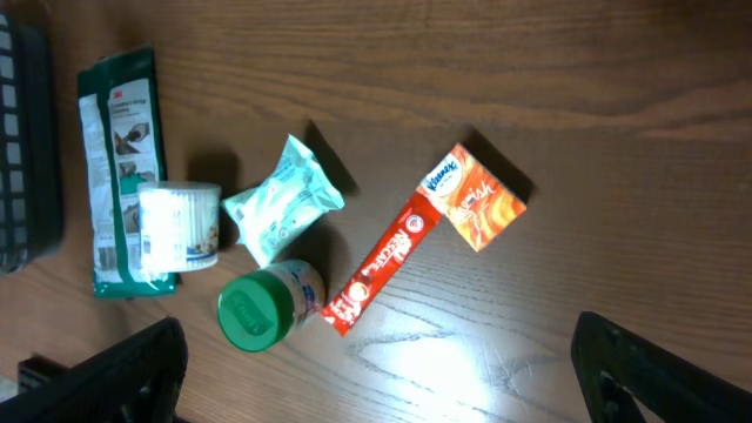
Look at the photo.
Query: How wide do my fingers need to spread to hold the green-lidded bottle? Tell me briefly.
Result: 0.060 meters wide.
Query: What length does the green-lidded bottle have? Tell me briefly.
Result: About 0.095 meters, I think.
